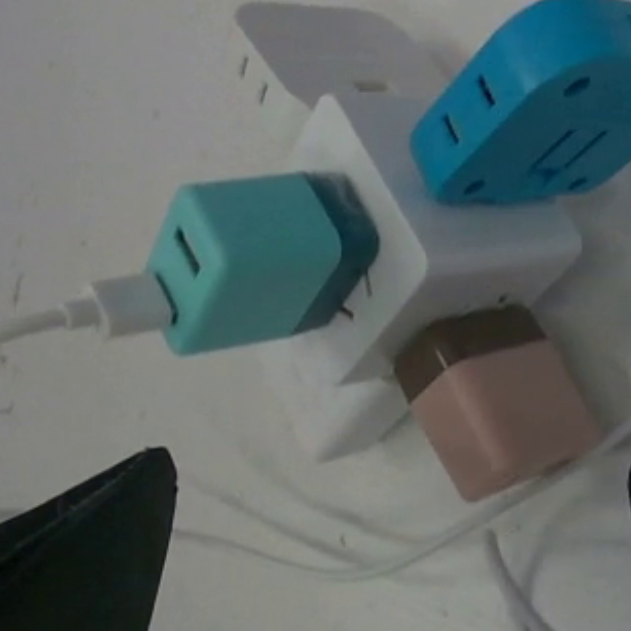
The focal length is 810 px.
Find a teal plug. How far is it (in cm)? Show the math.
Pixel: (257, 257)
Edge pixels: (156, 275), (374, 236)
Span in the image = sqrt((374 - 156)**2 + (275 - 236)**2) = 221 px
Physical span ~ 5.2 cm
Distance from the camera = focal length * physical span / span in the image = 810 * 5.2 / 221 = 19.1 cm
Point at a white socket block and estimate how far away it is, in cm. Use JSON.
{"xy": [449, 257], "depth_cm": 19.2}
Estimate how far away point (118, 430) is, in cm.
39.2
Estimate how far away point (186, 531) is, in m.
0.361
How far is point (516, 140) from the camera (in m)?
0.176
